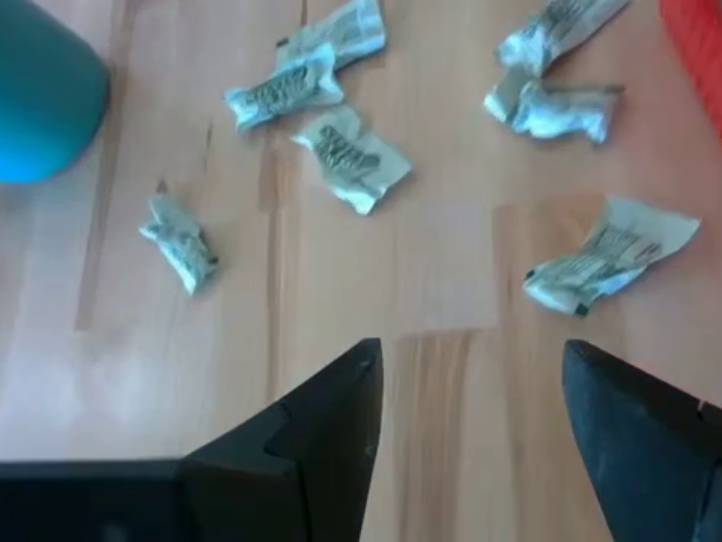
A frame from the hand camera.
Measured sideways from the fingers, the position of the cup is 0.216 m left.
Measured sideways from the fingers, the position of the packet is 0.051 m right.
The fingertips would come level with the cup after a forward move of 0.158 m.
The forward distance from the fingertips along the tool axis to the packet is 0.067 m.
